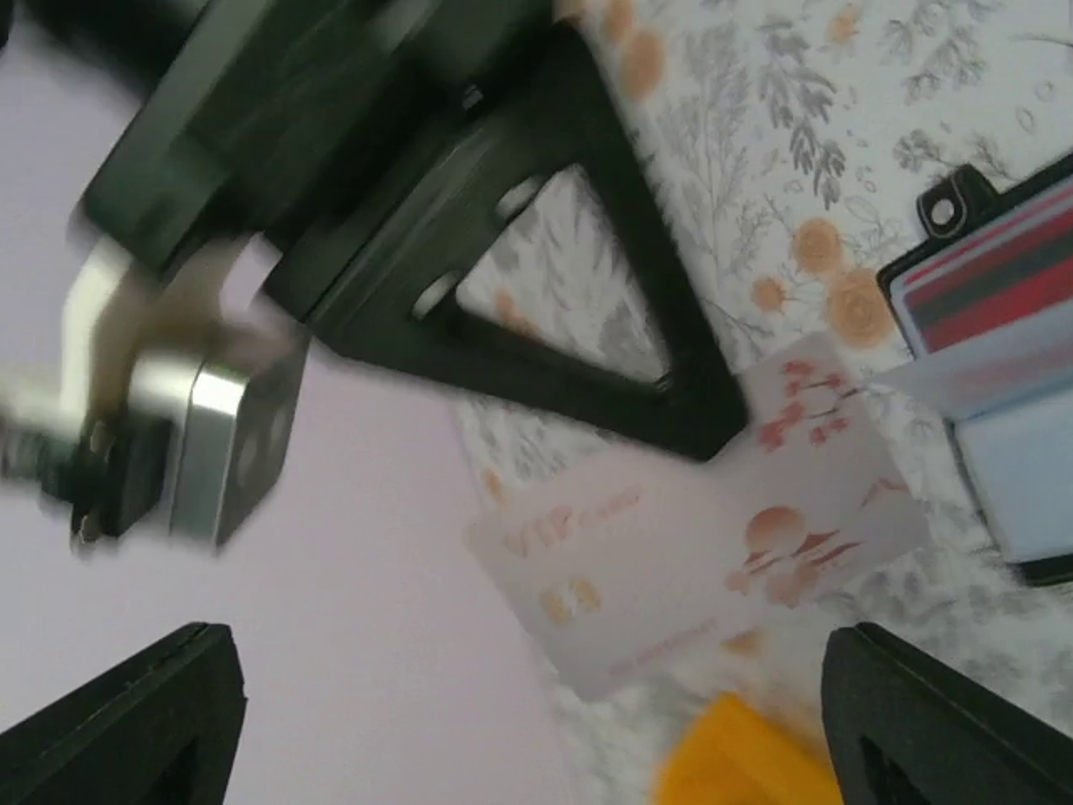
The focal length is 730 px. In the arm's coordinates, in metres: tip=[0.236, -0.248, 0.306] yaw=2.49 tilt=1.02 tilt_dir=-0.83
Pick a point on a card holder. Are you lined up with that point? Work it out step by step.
Card holder: pixel (1058, 314)
Where the gripper would land if lowered straight down: right of the picture
Offset right in the picture ≈ -0.056 m
Offset up in the picture ≈ 0.010 m
Picture right, in the arm's axes = (cos(yaw), sin(yaw)) = (cos(2.49), sin(2.49)) = (-0.795, 0.606)
Picture up, in the arm's axes = (-sin(yaw), cos(yaw)) = (-0.606, -0.795)
Move = offset right · picture right + offset up · picture up = -0.056 · (-0.795, 0.606) + 0.010 · (-0.606, -0.795) = (0.038, -0.042) m
New position = tip + move = (0.236, -0.248) + (0.038, -0.042) = (0.274, -0.290) m
Length of the move = √(0.038² + (-0.042)²) = 0.057 m
Lined up (within 0.02 m)? 0.057 ≥ 0.02, so no
